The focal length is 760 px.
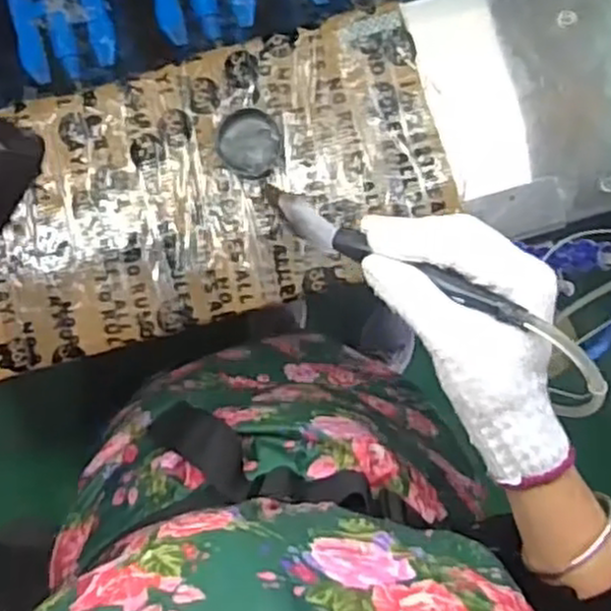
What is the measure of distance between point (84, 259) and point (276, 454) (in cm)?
33.7

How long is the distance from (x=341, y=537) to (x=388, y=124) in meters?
0.449

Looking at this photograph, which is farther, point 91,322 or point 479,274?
point 91,322

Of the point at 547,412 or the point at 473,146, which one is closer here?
the point at 547,412

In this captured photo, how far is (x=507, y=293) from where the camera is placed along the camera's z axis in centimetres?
39.3

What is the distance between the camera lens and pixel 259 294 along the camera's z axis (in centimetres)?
70.4

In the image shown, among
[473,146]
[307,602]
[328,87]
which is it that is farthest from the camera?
[473,146]

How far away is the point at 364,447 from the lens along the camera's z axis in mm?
463

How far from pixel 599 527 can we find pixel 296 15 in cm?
66.1

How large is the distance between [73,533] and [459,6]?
102.2 centimetres

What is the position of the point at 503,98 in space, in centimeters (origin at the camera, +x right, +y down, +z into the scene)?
(32.5, -34.0, 122.7)

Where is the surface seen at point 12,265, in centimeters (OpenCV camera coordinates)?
(-27.4, -3.9, 71.2)

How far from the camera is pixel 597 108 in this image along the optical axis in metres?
0.692

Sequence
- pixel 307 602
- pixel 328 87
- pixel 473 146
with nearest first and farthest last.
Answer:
pixel 307 602 < pixel 328 87 < pixel 473 146

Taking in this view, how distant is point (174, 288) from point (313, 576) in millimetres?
449

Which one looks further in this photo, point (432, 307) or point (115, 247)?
point (115, 247)

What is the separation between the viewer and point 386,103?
0.690m

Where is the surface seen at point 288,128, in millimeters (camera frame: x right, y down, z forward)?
(-15, -163, 691)

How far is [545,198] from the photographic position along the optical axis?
27.07 inches

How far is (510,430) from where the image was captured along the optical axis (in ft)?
1.315

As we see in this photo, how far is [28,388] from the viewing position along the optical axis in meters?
1.404

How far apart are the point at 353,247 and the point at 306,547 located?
178 mm

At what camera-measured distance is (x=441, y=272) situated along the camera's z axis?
40.0cm
